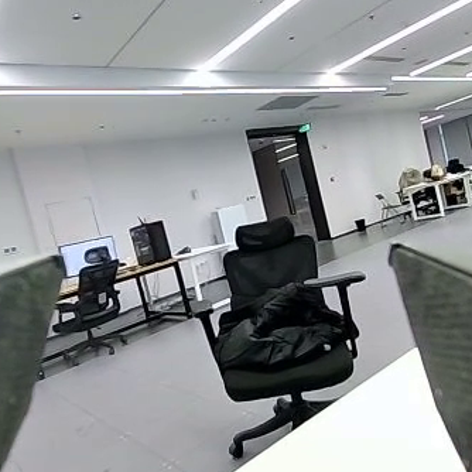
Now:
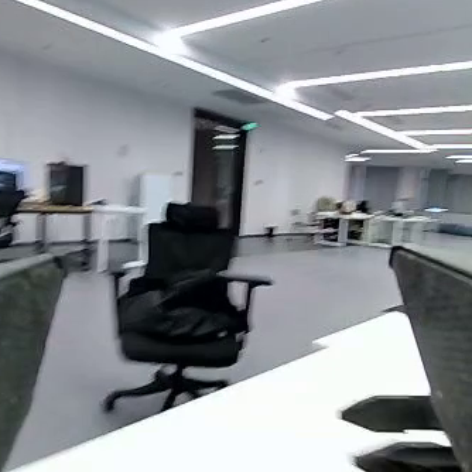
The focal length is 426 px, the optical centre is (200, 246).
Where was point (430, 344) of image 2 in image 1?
on the gripper
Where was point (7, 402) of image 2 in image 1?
on the gripper
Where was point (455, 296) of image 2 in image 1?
on the gripper
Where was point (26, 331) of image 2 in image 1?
on the gripper
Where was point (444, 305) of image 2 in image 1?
on the gripper
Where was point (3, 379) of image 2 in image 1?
on the gripper
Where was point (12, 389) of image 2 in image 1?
on the gripper
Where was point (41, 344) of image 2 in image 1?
on the gripper
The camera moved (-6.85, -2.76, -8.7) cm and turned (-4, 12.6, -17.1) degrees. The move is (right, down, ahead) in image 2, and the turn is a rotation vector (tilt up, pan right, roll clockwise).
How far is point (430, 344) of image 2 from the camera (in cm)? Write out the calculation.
Match in image 1: it moves with the camera, so can't triangulate
Depth ≈ 8.2 cm
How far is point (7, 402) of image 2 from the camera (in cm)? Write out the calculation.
Match in image 1: it moves with the camera, so can't triangulate
Depth ≈ 7.1 cm
